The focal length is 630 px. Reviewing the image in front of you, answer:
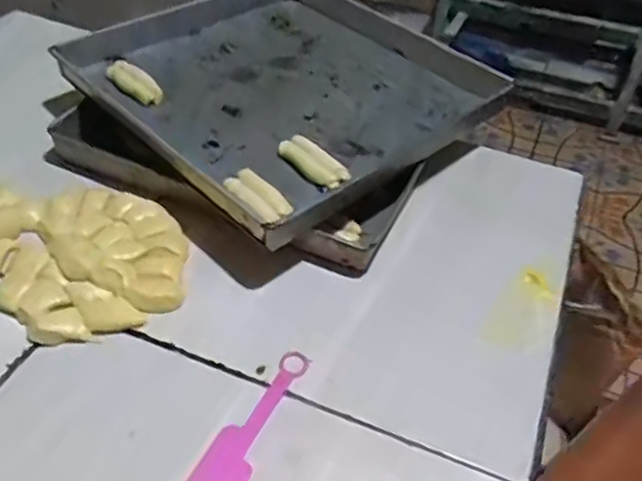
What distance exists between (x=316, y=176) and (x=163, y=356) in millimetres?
276

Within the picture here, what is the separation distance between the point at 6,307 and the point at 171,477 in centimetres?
26.1

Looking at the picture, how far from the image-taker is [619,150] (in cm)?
253.4

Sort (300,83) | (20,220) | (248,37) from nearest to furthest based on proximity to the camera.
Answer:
(20,220)
(300,83)
(248,37)

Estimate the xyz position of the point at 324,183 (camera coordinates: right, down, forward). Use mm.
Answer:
(5, -68, 756)

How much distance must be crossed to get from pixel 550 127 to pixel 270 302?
2260 millimetres

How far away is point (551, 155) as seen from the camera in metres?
2.764

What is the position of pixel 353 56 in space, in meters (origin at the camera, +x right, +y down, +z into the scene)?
(0.051, -0.295, 1.014)

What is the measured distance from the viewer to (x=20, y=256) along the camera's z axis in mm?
711

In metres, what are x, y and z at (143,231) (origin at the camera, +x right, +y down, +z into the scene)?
(-0.204, -0.010, 0.727)

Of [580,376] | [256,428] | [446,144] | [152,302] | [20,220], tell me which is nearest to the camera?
[256,428]

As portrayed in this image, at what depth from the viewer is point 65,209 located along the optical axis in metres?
0.768

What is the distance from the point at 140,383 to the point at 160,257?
149 mm

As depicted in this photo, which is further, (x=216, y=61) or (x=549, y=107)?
(x=549, y=107)

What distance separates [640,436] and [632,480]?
0.029 m

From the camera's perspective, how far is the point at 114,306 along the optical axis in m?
0.662

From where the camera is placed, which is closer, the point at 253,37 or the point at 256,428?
the point at 256,428

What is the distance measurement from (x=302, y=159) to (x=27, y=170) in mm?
383

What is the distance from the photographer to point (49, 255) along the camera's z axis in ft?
2.278

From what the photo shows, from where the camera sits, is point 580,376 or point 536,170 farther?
point 580,376

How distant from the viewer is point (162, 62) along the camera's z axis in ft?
3.099

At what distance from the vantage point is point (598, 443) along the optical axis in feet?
1.358

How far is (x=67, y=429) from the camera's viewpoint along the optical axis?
56.4cm
